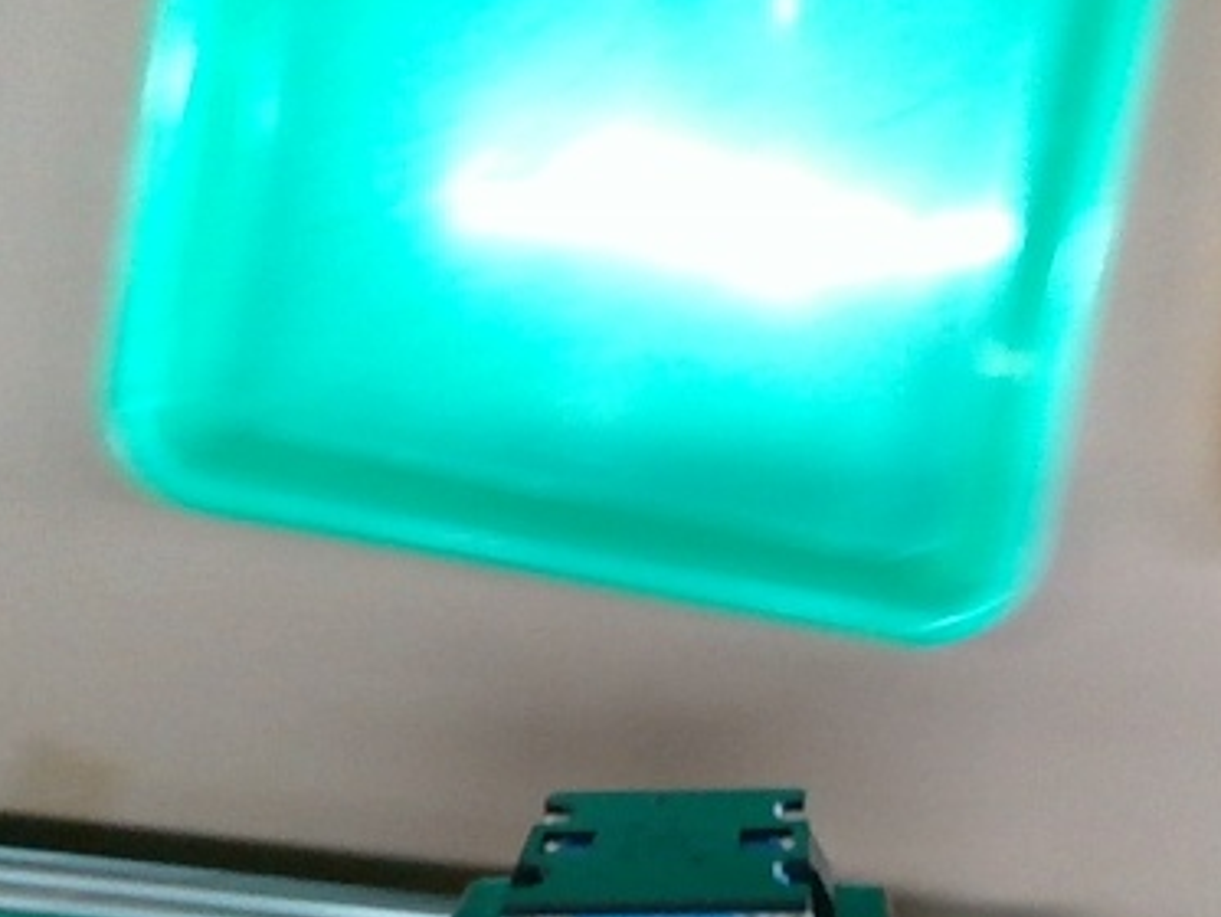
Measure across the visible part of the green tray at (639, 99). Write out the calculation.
Physical size: about 25.3 cm
Opposite edges: (156, 35), (1120, 182)
Size in pixels = sqrt((1120 - 156)^2 + (182 - 35)^2) = 975 px
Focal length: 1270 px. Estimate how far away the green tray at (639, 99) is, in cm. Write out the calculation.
Depth = focal length * physical size / size in pixels = 1270 * 25.3 / 975 = 33.0 cm
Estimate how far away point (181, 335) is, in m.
0.34
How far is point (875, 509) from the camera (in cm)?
36.7
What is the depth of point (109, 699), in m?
0.36
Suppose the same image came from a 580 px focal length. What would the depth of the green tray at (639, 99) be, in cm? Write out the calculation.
Depth = focal length * physical size / size in pixels = 580 * 25.3 / 975 = 15.1 cm
